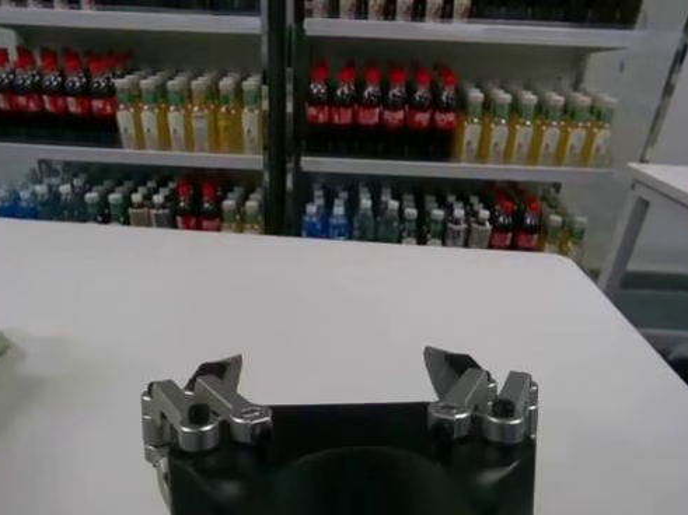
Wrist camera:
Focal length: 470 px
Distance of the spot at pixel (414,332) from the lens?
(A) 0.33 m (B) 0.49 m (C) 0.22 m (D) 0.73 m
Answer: B
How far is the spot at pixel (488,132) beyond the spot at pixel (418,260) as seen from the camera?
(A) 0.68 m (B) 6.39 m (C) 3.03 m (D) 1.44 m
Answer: A
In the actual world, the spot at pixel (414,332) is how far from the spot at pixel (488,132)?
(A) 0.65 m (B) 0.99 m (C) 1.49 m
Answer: B
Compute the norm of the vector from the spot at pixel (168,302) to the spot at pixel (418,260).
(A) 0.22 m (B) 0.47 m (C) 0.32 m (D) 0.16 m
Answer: C
